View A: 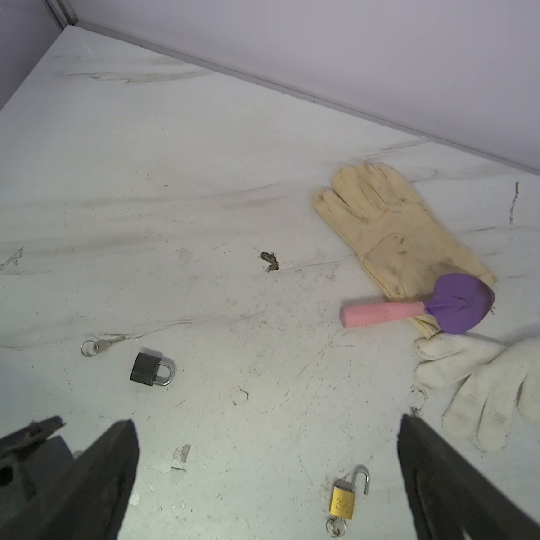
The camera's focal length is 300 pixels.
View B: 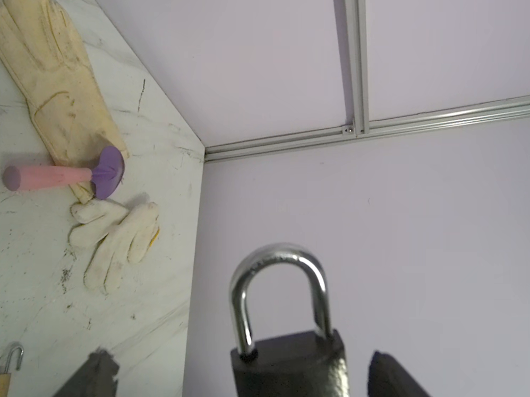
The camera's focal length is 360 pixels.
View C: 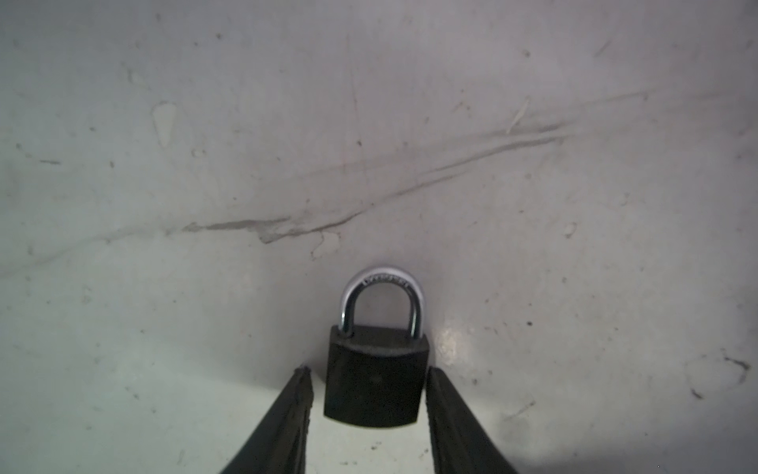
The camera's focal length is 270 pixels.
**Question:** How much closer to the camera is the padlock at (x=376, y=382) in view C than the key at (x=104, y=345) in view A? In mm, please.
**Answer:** 310 millimeters

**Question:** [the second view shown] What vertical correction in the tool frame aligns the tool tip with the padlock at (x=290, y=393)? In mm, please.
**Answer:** down: 8 millimeters

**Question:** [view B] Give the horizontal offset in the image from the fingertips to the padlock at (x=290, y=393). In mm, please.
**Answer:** right: 13 millimeters

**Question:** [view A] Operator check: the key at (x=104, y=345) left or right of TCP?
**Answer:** left

